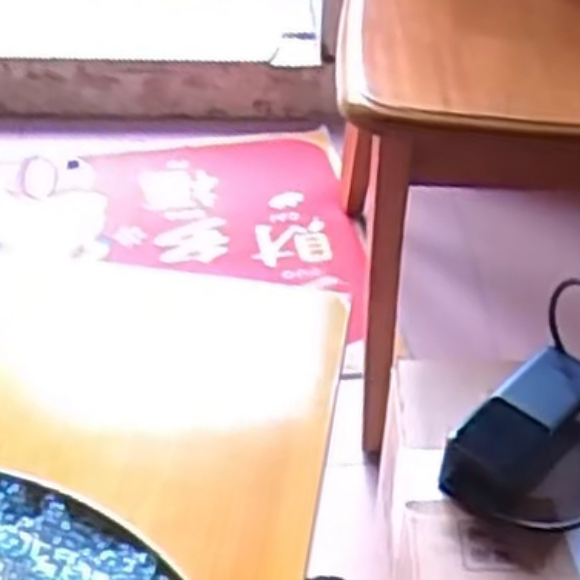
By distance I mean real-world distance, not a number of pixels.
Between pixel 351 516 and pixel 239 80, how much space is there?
0.766 meters

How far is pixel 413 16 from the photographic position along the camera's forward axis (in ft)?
3.010

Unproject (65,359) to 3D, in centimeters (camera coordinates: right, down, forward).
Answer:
(-31.7, 10.1, 153.0)

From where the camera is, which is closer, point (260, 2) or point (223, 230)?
point (223, 230)

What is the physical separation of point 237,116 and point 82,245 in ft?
1.195

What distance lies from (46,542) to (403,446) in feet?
1.220

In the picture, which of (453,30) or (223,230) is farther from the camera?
(223,230)

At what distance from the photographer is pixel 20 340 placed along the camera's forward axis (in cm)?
151.7

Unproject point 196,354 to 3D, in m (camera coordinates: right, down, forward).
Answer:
(-0.133, 0.094, 1.521)

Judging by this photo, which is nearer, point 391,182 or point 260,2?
point 391,182

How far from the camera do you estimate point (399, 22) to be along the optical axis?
90.7cm

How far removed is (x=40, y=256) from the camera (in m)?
1.386

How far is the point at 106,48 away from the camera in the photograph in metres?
1.875

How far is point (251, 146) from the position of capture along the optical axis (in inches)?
62.12

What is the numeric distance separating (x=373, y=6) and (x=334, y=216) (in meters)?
0.498

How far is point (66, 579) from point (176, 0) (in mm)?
1504

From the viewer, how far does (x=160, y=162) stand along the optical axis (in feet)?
4.983

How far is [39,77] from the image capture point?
157.8cm

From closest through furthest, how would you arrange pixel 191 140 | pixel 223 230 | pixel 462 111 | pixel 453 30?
pixel 462 111 < pixel 453 30 < pixel 223 230 < pixel 191 140

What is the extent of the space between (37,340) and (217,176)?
1.123 ft

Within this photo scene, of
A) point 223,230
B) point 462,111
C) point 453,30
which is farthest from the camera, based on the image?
point 223,230

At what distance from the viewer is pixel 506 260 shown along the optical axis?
4.408 ft

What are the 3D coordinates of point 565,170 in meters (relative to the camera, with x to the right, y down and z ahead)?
(0.235, -0.103, 0.875)
